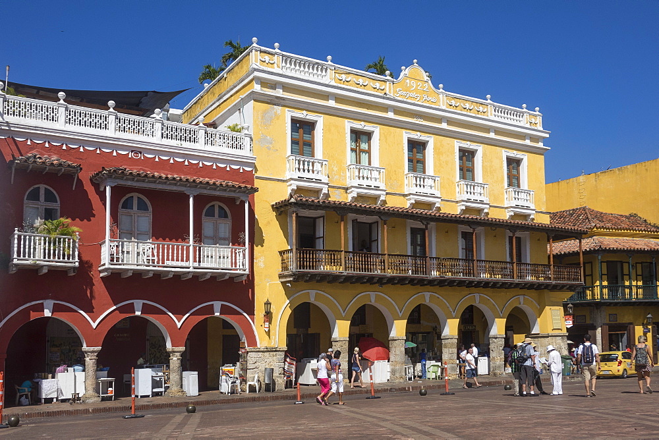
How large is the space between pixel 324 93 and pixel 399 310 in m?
8.79

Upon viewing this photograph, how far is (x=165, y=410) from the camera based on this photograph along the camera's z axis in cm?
2056

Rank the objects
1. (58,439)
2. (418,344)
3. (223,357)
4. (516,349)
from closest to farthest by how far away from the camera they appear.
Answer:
(58,439) → (516,349) → (223,357) → (418,344)

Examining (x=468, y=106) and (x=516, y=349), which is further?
(x=468, y=106)

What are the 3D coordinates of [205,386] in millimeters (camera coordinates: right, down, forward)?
(-4462, 6000, 26969)

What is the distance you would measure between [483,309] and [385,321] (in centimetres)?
415

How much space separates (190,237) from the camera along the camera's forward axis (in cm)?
2380

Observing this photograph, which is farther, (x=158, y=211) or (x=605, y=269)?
(x=605, y=269)

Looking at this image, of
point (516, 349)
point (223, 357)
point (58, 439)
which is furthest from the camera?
point (223, 357)

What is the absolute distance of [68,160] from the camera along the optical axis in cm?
2284

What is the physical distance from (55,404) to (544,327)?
67.9ft

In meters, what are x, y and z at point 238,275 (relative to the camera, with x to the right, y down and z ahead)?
(-3.02, 1.84, 24.88)

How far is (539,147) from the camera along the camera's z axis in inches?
1342

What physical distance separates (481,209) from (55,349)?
17583 mm

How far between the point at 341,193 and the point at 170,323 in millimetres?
8210

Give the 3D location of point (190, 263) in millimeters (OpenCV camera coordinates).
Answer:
(-4348, 1373, 23531)

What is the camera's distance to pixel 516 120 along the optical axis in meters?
34.0

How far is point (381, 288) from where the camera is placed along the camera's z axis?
93.8ft

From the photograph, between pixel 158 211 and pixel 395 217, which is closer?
pixel 158 211

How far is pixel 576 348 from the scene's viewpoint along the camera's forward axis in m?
34.0

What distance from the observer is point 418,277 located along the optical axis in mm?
28344

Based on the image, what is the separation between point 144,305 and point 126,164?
4520mm

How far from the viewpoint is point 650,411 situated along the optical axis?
16781 mm
